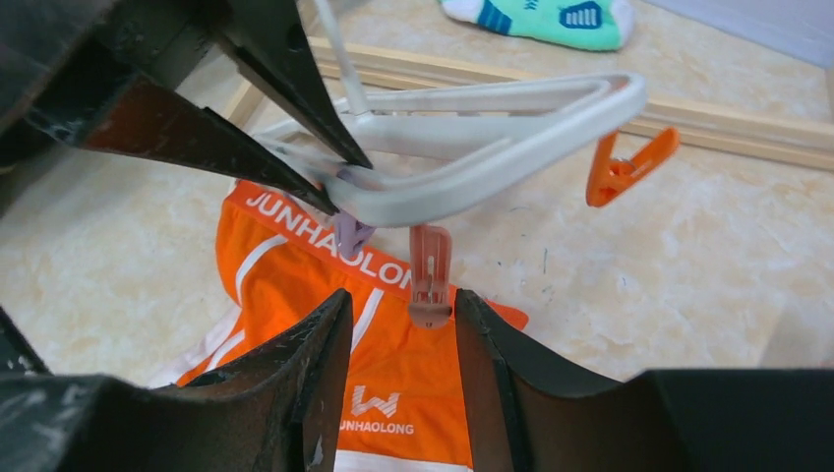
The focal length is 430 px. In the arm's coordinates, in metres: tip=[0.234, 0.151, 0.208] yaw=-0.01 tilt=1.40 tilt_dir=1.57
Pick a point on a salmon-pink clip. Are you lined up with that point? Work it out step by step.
Salmon-pink clip: pixel (430, 238)
Where the gripper would land, going straight down: (423, 398)
Error right in the picture ≈ 0.009 m
Error up in the picture ≈ 0.022 m
Picture right, in the arm's axes = (cos(yaw), sin(yaw)) = (cos(-0.01), sin(-0.01)) = (1.000, -0.010)
Picture up, in the arm's axes = (-sin(yaw), cos(yaw)) = (0.010, 1.000)
Move = error right × picture right + error up × picture up = 0.009 × (1.000, -0.010) + 0.022 × (0.010, 1.000) = (0.009, 0.022) m
Target = tip + move = (0.234, 0.151) + (0.009, 0.022) = (0.243, 0.173) m
Length of the move = √(0.009² + 0.022²) = 0.024 m
Lined up (within 0.02 m)? 0.024 ≥ 0.02, so no
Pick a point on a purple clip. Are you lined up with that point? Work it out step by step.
Purple clip: pixel (354, 233)
Where the gripper would land, going straight down: (423, 398)
Error right in the picture ≈ -0.032 m
Error up in the picture ≈ 0.059 m
Picture right, in the arm's axes = (cos(yaw), sin(yaw)) = (cos(-0.01), sin(-0.01)) = (1.000, -0.010)
Picture up, in the arm's axes = (-sin(yaw), cos(yaw)) = (0.010, 1.000)
Move = error right × picture right + error up × picture up = -0.032 × (1.000, -0.010) + 0.059 × (0.010, 1.000) = (-0.031, 0.059) m
Target = tip + move = (0.234, 0.151) + (-0.031, 0.059) = (0.203, 0.210) m
Length of the move = √((-0.031)² + 0.059²) = 0.067 m
Lined up (within 0.02 m)? 0.067 ≥ 0.02, so no
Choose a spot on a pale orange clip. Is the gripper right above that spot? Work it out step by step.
Pale orange clip: pixel (615, 174)
Where the gripper would land, going straight down: (423, 398)
Error right in the picture ≈ 0.099 m
Error up in the picture ≈ 0.073 m
Picture right, in the arm's axes = (cos(yaw), sin(yaw)) = (cos(-0.01), sin(-0.01)) = (1.000, -0.010)
Picture up, in the arm's axes = (-sin(yaw), cos(yaw)) = (0.010, 1.000)
Move = error right × picture right + error up × picture up = 0.099 × (1.000, -0.010) + 0.073 × (0.010, 1.000) = (0.100, 0.072) m
Target = tip + move = (0.234, 0.151) + (0.100, 0.072) = (0.334, 0.223) m
Length of the move = √(0.100² + 0.072²) = 0.123 m
Lined up (within 0.02 m)? 0.123 ≥ 0.02, so no
